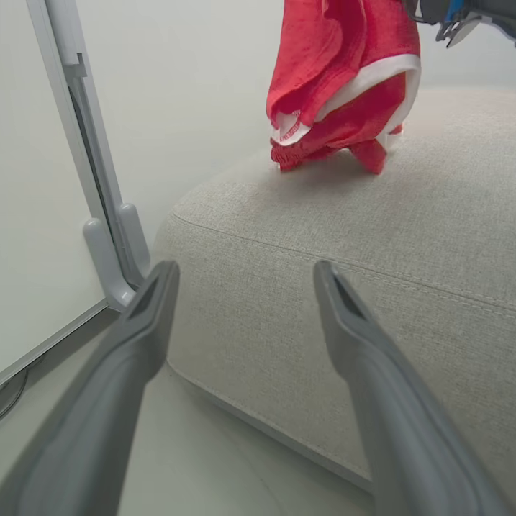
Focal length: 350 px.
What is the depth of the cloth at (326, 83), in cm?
31.2
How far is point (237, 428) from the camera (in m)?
0.527
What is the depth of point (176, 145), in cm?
75.6
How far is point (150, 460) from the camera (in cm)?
49.4
